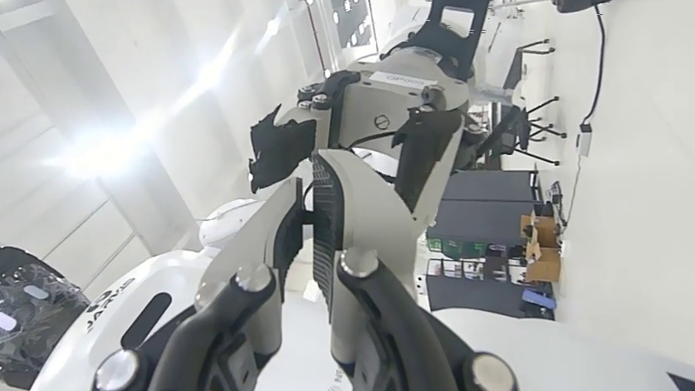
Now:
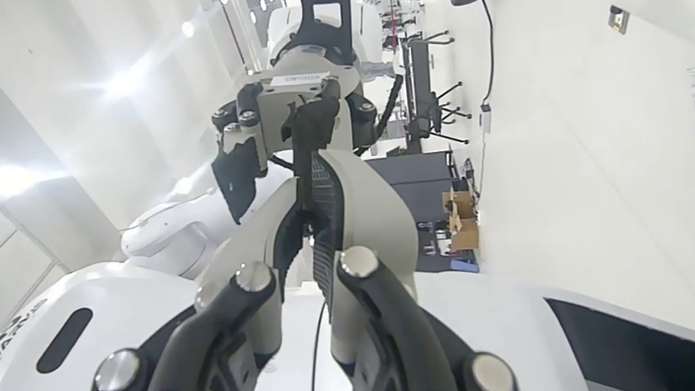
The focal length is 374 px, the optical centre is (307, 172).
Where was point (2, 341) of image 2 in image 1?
[95, 312]
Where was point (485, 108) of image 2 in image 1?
[585, 128]
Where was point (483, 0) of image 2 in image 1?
[597, 8]
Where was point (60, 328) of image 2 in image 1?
[143, 308]
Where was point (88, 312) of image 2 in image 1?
[167, 297]
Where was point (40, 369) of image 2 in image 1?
[123, 343]
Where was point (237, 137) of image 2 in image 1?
moved
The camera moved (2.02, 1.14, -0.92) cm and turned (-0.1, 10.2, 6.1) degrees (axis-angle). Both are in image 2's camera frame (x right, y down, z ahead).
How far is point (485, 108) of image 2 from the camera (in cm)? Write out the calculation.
Match in image 1: (585, 128)
Lens distortion: small
With the camera's turn undone = (585, 128) rotated by (0.1, -10.2, -6.1) degrees = (488, 109)
Shift in x = 488 - 485 = 3 px, too small to triangulate
Estimated depth ≈ 346.2 cm
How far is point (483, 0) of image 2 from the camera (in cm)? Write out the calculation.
Match in image 1: (597, 8)
Lens distortion: small
With the camera's turn undone = (597, 8) rotated by (0.1, -10.2, -6.1) degrees = (486, 1)
Shift in x = 486 - 483 = 3 px, too small to triangulate
Estimated depth ≈ 316.1 cm
